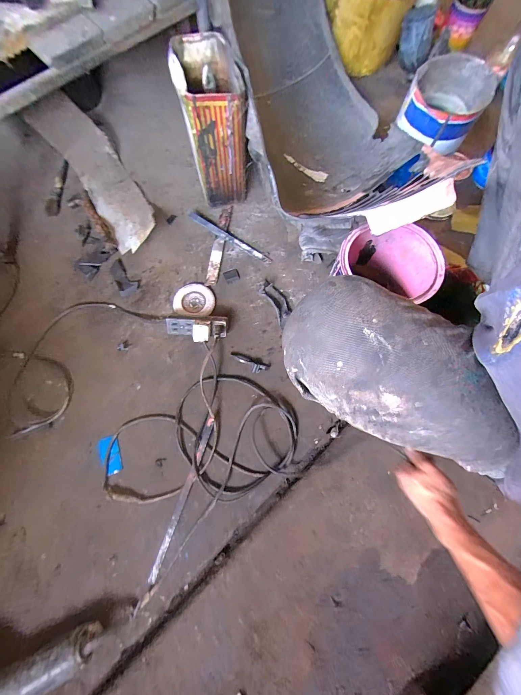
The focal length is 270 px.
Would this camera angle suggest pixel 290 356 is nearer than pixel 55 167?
Yes

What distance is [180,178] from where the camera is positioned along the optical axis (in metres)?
0.711

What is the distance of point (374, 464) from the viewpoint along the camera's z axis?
53.6cm

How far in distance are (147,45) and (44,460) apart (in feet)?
2.788

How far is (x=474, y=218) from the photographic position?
2.069ft

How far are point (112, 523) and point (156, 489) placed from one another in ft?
0.321

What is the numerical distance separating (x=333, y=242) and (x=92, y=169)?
0.632 metres

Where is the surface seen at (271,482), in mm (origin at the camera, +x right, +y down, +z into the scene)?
(22, 262, 519)

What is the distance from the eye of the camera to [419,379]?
0.711 feet

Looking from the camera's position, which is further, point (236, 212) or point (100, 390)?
point (236, 212)

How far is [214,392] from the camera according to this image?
0.563 m

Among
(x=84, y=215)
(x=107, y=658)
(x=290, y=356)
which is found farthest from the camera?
(x=84, y=215)

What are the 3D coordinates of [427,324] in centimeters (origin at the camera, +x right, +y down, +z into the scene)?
(14.5, -2.0, 23.1)

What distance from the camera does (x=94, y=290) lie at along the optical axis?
24.18 inches

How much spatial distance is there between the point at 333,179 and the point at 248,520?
0.782 meters

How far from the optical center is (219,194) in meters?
0.642

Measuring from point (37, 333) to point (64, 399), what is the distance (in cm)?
16.5

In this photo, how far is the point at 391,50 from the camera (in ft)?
2.473

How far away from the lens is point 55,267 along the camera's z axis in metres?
0.618

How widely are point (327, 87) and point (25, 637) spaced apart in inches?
52.33

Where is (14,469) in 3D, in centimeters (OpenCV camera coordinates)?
(-48.4, 23.9, 52.6)

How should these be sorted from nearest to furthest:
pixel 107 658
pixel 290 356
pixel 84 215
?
pixel 290 356 < pixel 107 658 < pixel 84 215

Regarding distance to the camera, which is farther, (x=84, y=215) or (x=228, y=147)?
(x=84, y=215)
